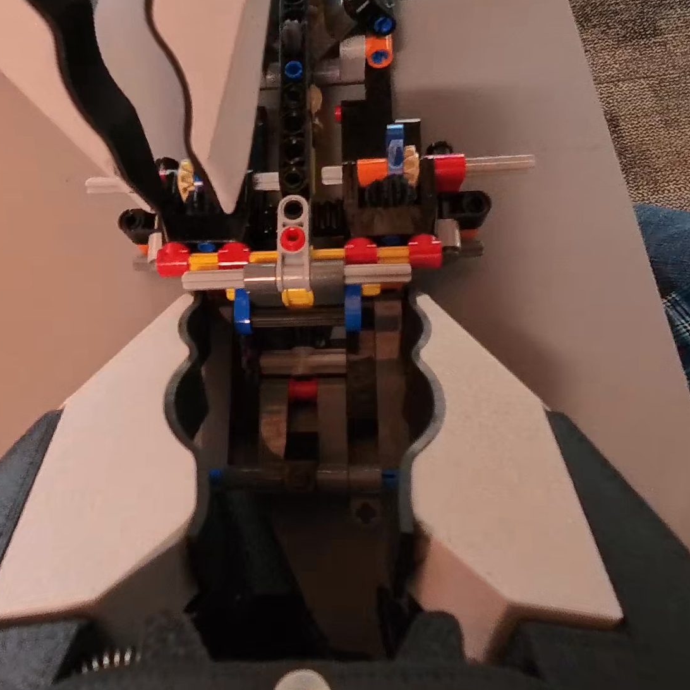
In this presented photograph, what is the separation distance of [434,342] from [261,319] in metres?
0.04

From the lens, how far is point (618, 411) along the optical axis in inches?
5.92

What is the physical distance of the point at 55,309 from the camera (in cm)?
15.0

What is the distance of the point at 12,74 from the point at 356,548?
5.28 inches

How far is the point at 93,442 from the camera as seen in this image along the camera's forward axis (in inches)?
3.19

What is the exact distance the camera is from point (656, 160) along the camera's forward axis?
1.04m

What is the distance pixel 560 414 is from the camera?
93 millimetres

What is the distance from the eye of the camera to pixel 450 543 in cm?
6.9

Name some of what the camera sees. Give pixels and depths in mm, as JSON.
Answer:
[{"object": "long black Technic lego chassis", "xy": [296, 132], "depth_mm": 133}]

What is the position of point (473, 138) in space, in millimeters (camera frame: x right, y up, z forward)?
(41, 67, 170)

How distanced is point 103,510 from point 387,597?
89 mm

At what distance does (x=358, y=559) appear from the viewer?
0.449 ft

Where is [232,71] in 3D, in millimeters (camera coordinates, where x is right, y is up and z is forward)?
(-22, 52, 96)

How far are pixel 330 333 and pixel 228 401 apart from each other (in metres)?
0.04

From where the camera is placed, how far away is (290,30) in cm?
14.0
